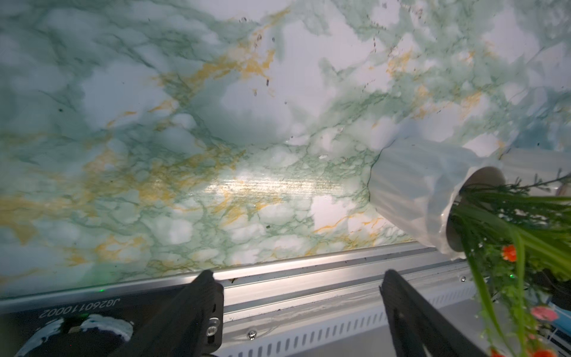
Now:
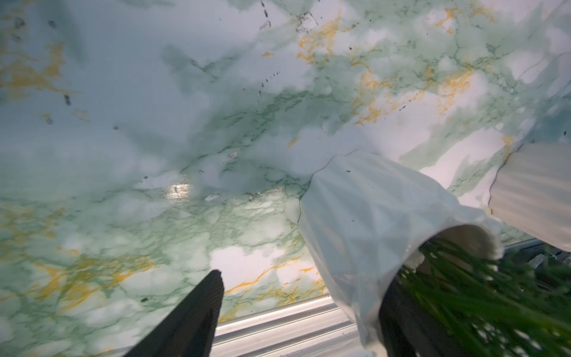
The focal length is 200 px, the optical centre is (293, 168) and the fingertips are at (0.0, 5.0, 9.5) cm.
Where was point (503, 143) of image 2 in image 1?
[498, 145]
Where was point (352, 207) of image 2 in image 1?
[424, 161]
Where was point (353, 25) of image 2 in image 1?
[418, 55]
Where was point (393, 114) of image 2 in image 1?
[433, 115]
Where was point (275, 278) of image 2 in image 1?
[346, 226]
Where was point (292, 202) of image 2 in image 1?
[366, 168]
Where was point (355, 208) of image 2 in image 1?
[426, 161]
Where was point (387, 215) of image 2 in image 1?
[449, 162]
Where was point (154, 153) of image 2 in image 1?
[300, 121]
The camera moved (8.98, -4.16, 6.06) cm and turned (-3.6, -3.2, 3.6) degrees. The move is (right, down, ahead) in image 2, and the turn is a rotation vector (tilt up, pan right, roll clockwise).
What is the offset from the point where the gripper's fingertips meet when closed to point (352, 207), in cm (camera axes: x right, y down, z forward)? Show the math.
In image 1: (424, 161)
Lens distortion: small
Corrected for the turn = (424, 161) rotated by (3.6, 3.2, -3.6) degrees = (440, 139)
Disparity in x = 440 - 352 = 88 px
Pixels from centre = 440 - 293 = 147 px
Depth = (focal length · move right - pixels from centre · move ahead) / disparity = (200 · 8.98 - 147 · 6.06) / 88 = (1796 - 890.82) / 88 = 905.18 / 88 = 10.3 cm
Right of the camera = (x - centre x) · depth / focal length = (352 - 293) · 10.3 / 200 = 3.0 cm
Down from the camera = (y - centre y) · depth / focal length = (207 - 168) · 10.3 / 200 = 2.0 cm
From the fingertips = (right, down, depth) - fingertips = (3.0, 2.0, 10.3) - (0.0, 5.0, 9.5) = (3.0, -3.0, 0.8) cm
Is that point where the fingertips would close? no
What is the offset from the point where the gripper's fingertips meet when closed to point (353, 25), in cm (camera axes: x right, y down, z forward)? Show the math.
In image 1: (418, 55)
Lens distortion: small
Corrected for the turn = (418, 55) rotated by (3.6, 3.2, -3.6) degrees = (431, 24)
Disparity in x = 431 - 353 = 78 px
Pixels from centre = 431 - 293 = 138 px
Depth = (focal length · move right - pixels from centre · move ahead) / disparity = (200 · 8.98 - 138 · 6.06) / 78 = (1796 - 836.28) / 78 = 959.72 / 78 = 12.3 cm
Right of the camera ≈ 3.7 cm
Down from the camera ≈ -8.2 cm
From the fingertips = (right, down, depth) - fingertips = (3.7, -8.2, 12.3) - (0.0, 5.0, 9.5) = (3.7, -13.2, 2.8) cm
Is that point where the fingertips would close? no
